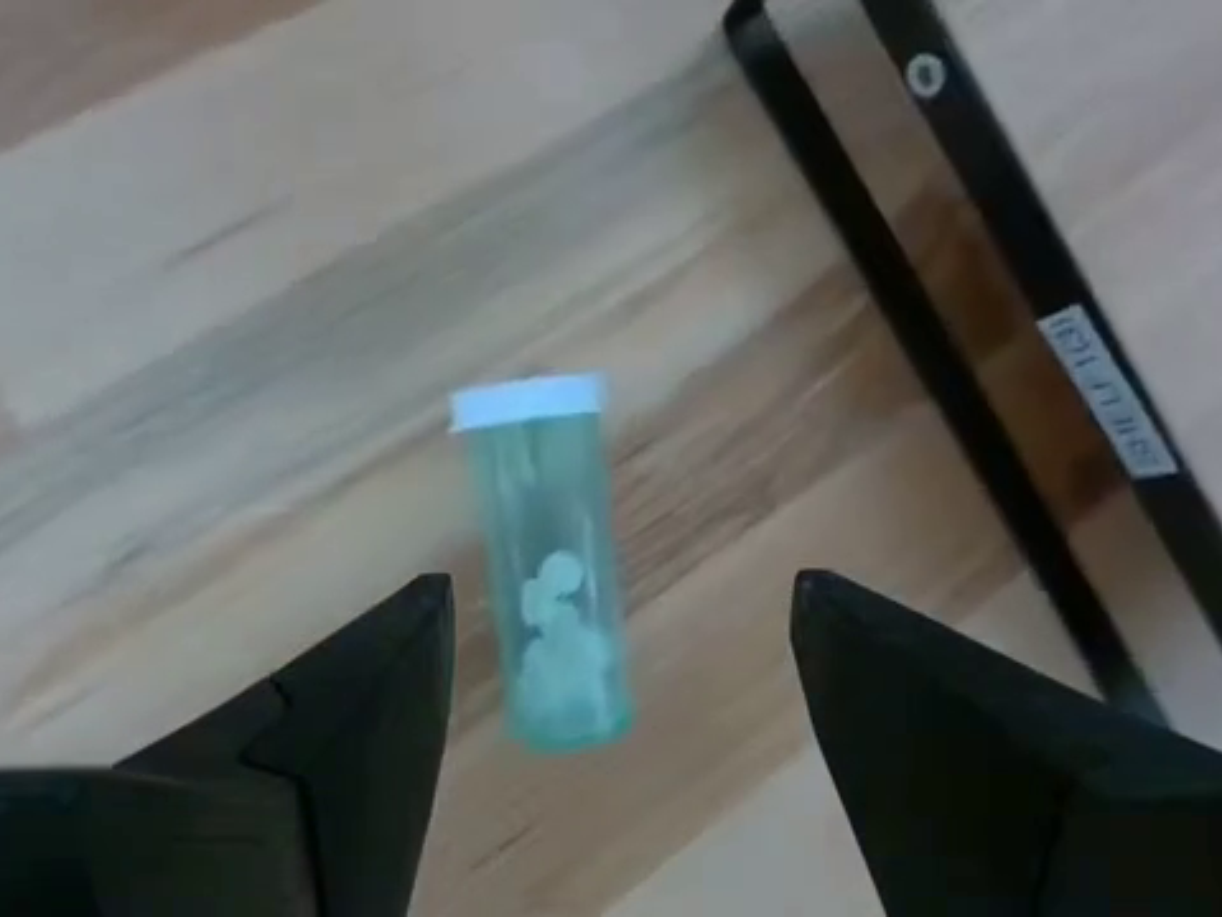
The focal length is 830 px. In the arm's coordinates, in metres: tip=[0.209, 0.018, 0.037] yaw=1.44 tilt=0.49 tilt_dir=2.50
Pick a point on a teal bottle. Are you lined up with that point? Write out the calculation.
Teal bottle: at (553, 574)
Where the gripper would land: (548, 589)
Error right in the picture ≈ 0.001 m
Error up in the picture ≈ 0.003 m
Picture right, in the arm's axes = (cos(yaw), sin(yaw)) = (cos(1.44), sin(1.44)) = (0.130, 0.991)
Picture up, in the arm's axes = (-sin(yaw), cos(yaw)) = (-0.991, 0.130)
Move = error right × picture right + error up × picture up = 0.001 × (0.130, 0.991) + 0.003 × (-0.991, 0.130) = (-0.003, 0.001) m
Goal = tip + move = (0.209, 0.018) + (-0.003, 0.001) = (0.206, 0.019) m
Distance to move = √((-0.003)² + 0.001²) = 0.003 m
Lined up (within 0.02 m)? 0.003 < 0.02, so yes
